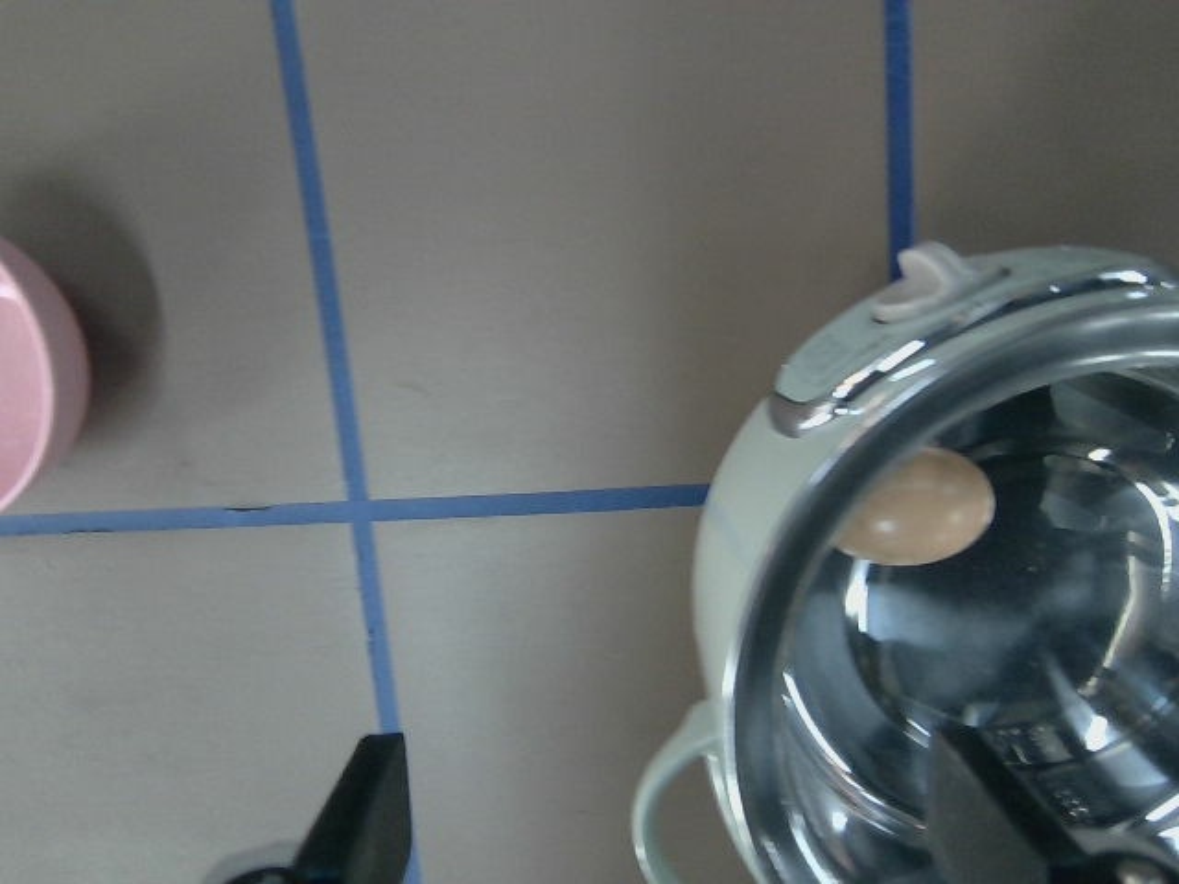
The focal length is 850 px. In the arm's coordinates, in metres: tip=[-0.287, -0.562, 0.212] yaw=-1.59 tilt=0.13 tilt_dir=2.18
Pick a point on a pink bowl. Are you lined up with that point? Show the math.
Pink bowl: pixel (43, 350)
Going straight down, the gripper lands at: (674, 487)
Gap right in the picture ~ -0.241 m
Gap up in the picture ~ 0.064 m
Picture right, in the arm's axes = (cos(yaw), sin(yaw)) = (cos(-1.59), sin(-1.59)) = (-0.019, -1.000)
Picture up, in the arm's axes = (-sin(yaw), cos(yaw)) = (1.000, -0.019)
Move = gap right * picture right + gap up * picture up = -0.241 * (-0.019, -1.000) + 0.064 * (1.000, -0.019) = (0.069, 0.240) m
Target = tip + move = (-0.287, -0.562) + (0.069, 0.240) = (-0.218, -0.322) m
Length of the move = sqrt(0.069**2 + 0.240**2) = 0.250 m
Lined up (within 0.02 m)? 0.250 >= 0.02, so no
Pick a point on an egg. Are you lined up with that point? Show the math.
Egg: pixel (931, 507)
Going straight down, the gripper lands at: (674, 487)
Gap right in the picture ~ 0.087 m
Gap up in the picture ~ 0.014 m (measured in the arm's xy plane; from this camera angle, the point appears below the landing spot)
Picture right, in the arm's axes = (cos(yaw), sin(yaw)) = (cos(-1.59), sin(-1.59)) = (-0.019, -1.000)
Picture up, in the arm's axes = (-sin(yaw), cos(yaw)) = (1.000, -0.019)
Move = gap right * picture right + gap up * picture up = 0.087 * (-0.019, -1.000) + 0.014 * (1.000, -0.019) = (0.012, -0.087) m
Target = tip + move = (-0.287, -0.562) + (0.012, -0.087) = (-0.275, -0.649) m
Length of the move = sqrt(0.012**2 + (-0.087)**2) = 0.088 m
Lined up (within 0.02 m)? 0.088 >= 0.02, so no
